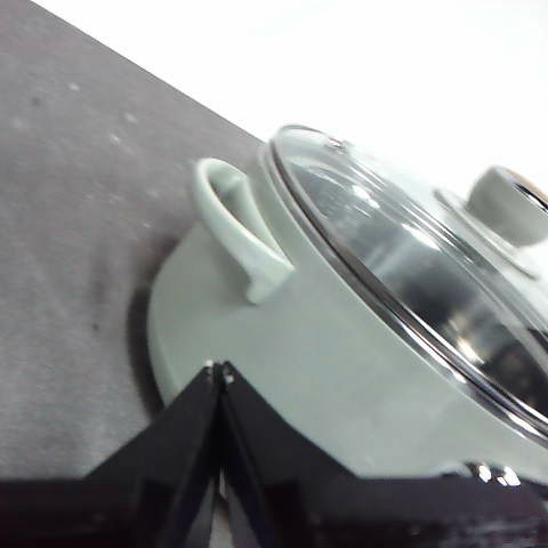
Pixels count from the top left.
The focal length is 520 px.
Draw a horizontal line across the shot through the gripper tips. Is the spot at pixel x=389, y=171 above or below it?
In the shot, the spot at pixel x=389, y=171 is above the gripper tips.
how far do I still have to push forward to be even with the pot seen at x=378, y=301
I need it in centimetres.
Around 6.0 centimetres to go.
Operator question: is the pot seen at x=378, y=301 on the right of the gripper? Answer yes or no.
yes
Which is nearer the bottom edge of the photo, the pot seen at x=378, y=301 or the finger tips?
The finger tips are closer to the bottom edge than the pot seen at x=378, y=301.
